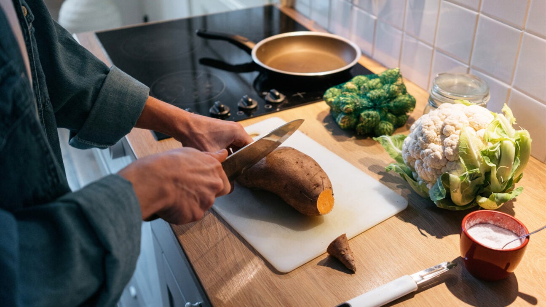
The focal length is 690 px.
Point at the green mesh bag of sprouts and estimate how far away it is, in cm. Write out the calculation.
Position in the image: (371, 103)
Opposite edges: (330, 106), (414, 100)
Span in pixels = √((414 - 330)² + (106 - 100)²) = 84 px
True span ≈ 15.8 cm
Distance from the camera = focal length · true span / span in pixels = 690 · 15.8 / 84 = 129.8 cm
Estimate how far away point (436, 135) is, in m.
1.097
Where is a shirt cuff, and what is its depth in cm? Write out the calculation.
Position in the image: (112, 110)
Opposite edges: (86, 148), (135, 79)
Span in pixels = √((135 - 86)² + (148 - 79)²) = 85 px
True span ≈ 13.6 cm
Distance from the camera = focal length · true span / span in pixels = 690 · 13.6 / 85 = 110.4 cm
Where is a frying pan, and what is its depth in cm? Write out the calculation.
Position in the image: (296, 52)
Opposite edges: (197, 35), (358, 58)
Span in pixels = √((358 - 197)² + (58 - 35)²) = 163 px
True span ≈ 37.4 cm
Distance from the camera = focal length · true span / span in pixels = 690 · 37.4 / 163 = 158.3 cm
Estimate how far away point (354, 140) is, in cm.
130.1
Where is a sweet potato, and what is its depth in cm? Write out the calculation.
Position in the image: (293, 180)
Opposite edges: (254, 165), (333, 198)
Span in pixels = √((333 - 254)² + (198 - 165)²) = 86 px
True span ≈ 13.8 cm
Distance from the camera = focal length · true span / span in pixels = 690 · 13.8 / 86 = 110.7 cm
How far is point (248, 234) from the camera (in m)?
1.079
